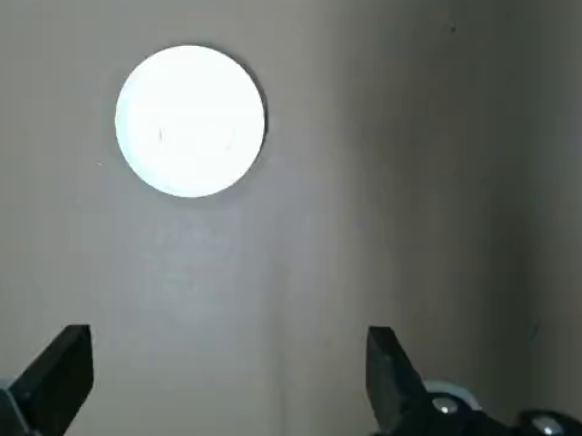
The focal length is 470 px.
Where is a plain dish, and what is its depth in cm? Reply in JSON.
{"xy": [191, 122], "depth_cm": 59.0}
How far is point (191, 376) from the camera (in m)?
0.63
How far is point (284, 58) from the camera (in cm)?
58.1
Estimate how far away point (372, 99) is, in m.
0.58
